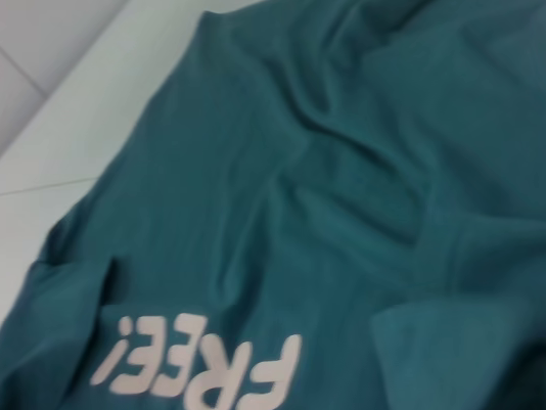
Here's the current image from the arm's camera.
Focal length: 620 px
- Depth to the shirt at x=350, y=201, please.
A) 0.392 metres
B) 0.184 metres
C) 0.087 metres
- A
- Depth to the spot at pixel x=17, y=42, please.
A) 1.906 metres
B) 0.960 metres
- B
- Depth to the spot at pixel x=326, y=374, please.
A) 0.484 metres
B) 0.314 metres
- B
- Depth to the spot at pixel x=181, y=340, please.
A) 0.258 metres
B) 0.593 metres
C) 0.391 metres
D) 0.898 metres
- C
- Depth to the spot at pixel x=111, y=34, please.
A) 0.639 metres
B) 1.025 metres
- B
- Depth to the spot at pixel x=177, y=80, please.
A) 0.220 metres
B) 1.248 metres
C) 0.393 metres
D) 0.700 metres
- D
